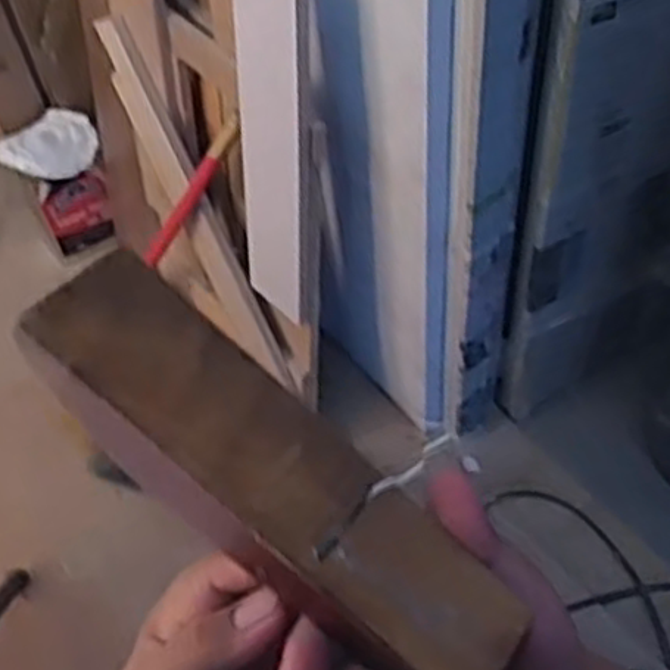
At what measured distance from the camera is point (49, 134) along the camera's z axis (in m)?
1.78

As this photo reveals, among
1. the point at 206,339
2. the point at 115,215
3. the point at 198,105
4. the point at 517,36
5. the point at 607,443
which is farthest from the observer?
the point at 115,215

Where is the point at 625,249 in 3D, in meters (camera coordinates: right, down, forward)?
(0.461, -0.136, 1.433)

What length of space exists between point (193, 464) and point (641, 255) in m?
1.29

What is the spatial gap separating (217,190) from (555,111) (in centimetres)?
56.6

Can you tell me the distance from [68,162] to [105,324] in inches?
59.94

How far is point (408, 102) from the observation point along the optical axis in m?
1.11

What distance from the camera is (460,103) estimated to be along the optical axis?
1.08 meters

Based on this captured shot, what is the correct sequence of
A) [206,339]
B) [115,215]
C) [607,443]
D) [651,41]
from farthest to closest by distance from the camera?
[115,215]
[607,443]
[651,41]
[206,339]

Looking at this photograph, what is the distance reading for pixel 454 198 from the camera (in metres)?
1.20

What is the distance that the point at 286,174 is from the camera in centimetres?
123.1

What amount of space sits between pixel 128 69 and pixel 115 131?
22.7 cm

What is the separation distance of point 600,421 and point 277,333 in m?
0.58

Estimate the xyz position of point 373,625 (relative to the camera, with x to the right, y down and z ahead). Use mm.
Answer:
(13, 94, 304)

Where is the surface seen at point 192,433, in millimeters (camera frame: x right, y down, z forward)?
(-44, 32, 308)

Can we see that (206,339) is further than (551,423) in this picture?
No

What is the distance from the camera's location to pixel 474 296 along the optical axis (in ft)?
4.37

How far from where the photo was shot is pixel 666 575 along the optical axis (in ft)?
4.84

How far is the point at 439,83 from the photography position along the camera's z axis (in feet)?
3.51

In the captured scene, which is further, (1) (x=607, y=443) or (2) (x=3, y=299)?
(2) (x=3, y=299)

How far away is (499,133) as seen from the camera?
1.12 meters

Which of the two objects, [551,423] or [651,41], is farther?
[551,423]

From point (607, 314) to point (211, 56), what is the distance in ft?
2.44
